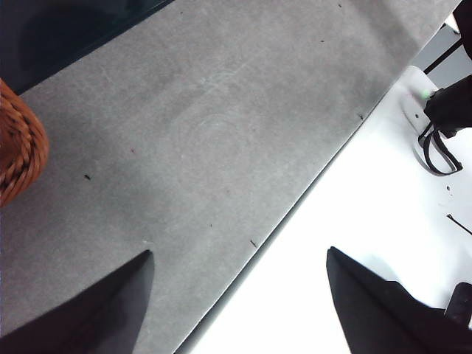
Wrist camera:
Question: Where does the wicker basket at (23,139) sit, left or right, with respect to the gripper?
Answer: Left.

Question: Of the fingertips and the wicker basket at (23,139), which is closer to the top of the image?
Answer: The wicker basket at (23,139).

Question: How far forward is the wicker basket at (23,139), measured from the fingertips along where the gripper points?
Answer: 9.8cm.

